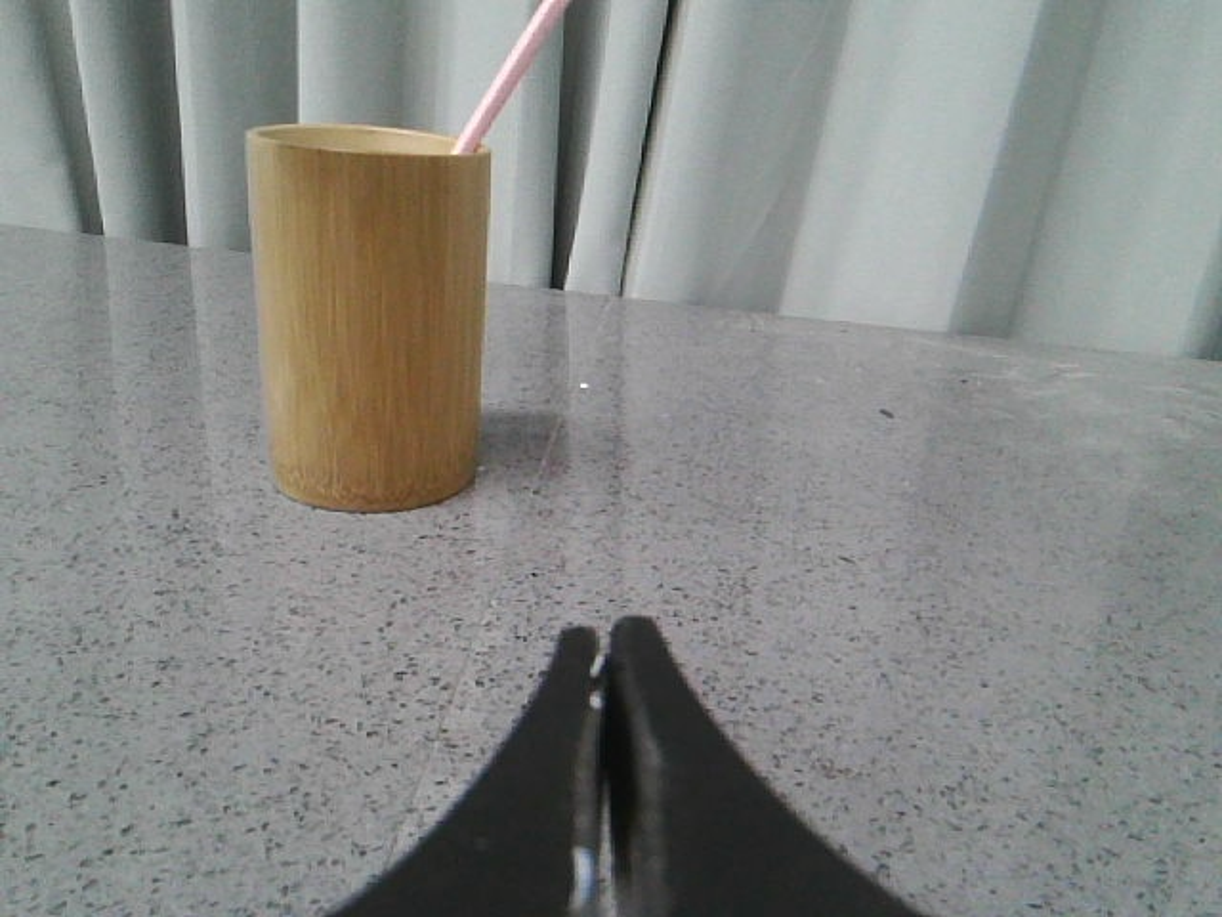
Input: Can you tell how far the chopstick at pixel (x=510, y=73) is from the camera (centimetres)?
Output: roughly 34.3 centimetres
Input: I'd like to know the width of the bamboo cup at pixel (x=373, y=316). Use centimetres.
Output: roughly 7.6 centimetres
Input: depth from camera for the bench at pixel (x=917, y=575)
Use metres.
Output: roughly 0.338 metres
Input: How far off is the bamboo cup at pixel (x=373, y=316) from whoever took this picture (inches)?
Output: roughly 12.3 inches
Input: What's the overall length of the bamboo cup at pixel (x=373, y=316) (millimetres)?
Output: roughly 147 millimetres
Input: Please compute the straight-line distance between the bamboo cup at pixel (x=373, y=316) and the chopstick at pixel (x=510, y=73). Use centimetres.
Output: roughly 10.5 centimetres
